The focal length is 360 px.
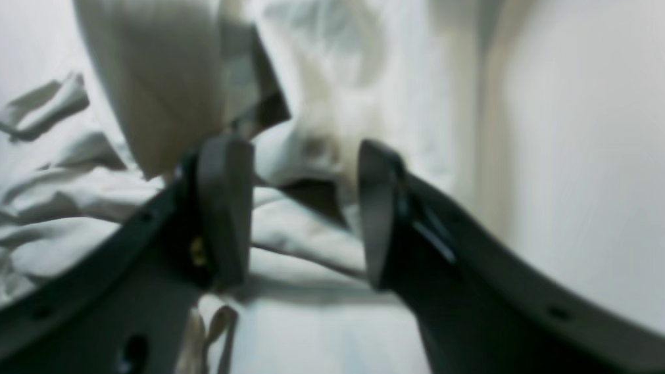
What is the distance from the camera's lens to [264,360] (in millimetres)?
213

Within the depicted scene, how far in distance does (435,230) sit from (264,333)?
0.564 feet

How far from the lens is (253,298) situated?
22.4cm

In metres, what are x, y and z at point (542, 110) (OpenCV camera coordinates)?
(0.103, -0.038, 0.187)

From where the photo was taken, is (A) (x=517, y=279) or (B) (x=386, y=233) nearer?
(A) (x=517, y=279)

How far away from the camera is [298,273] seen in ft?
0.67

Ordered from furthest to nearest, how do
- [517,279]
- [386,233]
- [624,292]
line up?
[624,292] > [386,233] > [517,279]

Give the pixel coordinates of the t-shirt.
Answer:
[160, 72]

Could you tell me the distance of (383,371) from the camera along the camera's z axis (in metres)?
0.19

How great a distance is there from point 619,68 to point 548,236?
0.09m

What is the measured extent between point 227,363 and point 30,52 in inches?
16.59

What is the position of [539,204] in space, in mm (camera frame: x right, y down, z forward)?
(98, 9, 180)

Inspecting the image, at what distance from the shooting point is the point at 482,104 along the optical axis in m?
0.20

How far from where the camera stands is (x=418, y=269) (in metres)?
0.08

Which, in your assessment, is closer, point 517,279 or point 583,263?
point 517,279

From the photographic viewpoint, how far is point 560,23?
0.628ft

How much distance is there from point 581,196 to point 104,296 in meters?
0.19

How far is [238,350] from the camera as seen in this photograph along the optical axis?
0.724 ft
